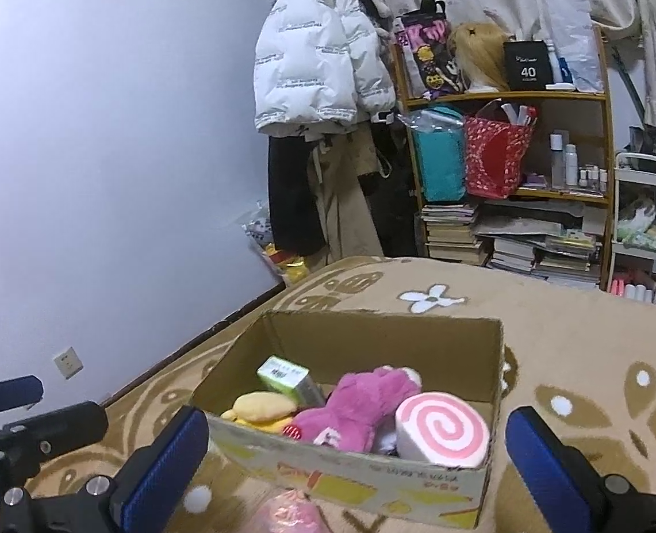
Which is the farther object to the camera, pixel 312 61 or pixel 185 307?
pixel 185 307

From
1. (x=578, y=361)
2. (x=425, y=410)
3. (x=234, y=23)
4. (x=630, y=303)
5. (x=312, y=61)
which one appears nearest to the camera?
(x=425, y=410)

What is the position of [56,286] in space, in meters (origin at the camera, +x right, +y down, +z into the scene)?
(-0.916, 0.033, 0.937)

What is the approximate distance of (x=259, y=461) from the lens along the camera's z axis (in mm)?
266

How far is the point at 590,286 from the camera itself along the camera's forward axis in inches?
37.28

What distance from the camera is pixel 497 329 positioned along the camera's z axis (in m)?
0.270

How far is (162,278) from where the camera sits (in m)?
1.213

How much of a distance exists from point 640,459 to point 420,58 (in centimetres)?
115.8

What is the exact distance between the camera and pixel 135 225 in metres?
1.122

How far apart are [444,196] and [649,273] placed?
836 millimetres

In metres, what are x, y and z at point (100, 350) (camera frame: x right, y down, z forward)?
(-0.819, 0.271, 1.056)

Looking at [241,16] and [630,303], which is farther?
[241,16]

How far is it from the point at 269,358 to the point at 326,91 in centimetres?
83.3

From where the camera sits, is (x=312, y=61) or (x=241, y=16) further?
(x=241, y=16)

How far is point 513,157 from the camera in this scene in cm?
92.2

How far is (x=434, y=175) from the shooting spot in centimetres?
112.0

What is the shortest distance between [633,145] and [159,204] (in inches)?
62.91

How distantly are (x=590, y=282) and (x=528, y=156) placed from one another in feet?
1.598

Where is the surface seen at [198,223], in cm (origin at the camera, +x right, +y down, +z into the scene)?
(-49.4, -17.1, 128.7)

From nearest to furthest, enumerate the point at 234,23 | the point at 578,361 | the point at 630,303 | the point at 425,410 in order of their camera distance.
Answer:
1. the point at 425,410
2. the point at 578,361
3. the point at 630,303
4. the point at 234,23

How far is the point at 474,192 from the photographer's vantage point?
104.3cm

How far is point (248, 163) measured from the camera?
1390 mm

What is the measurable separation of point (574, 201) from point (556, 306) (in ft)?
2.420
